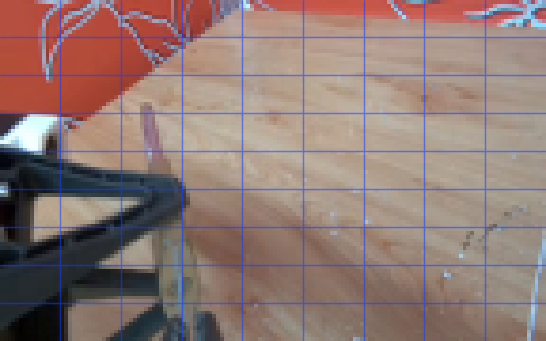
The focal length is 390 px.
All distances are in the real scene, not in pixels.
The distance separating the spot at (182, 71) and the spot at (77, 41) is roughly 0.182 m.
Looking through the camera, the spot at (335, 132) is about 0.435 m away.
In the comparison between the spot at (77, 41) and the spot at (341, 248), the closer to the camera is the spot at (341, 248).
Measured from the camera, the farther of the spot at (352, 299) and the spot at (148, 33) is the spot at (148, 33).
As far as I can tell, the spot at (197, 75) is 0.600 m from the camera.
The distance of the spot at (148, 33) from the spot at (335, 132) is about 0.429 m.
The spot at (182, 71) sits 0.621 m from the camera.
